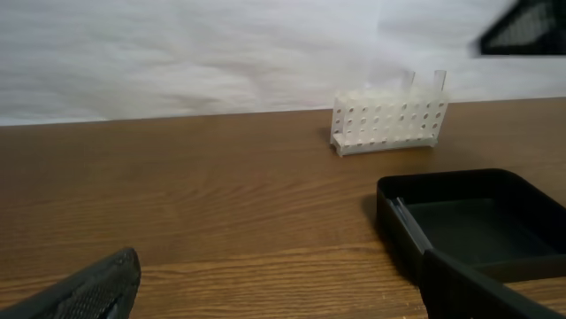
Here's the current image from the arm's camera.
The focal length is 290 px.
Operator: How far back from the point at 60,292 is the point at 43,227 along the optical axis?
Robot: 27.5 centimeters
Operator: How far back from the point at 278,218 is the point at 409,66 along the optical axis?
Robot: 25.9 centimeters
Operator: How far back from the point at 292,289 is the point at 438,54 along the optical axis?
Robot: 33.6 centimeters
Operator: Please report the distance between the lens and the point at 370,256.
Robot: 30.4 centimeters
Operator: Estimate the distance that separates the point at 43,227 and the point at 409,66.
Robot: 69.0 centimeters
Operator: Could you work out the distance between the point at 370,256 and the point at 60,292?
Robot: 28.9 centimeters
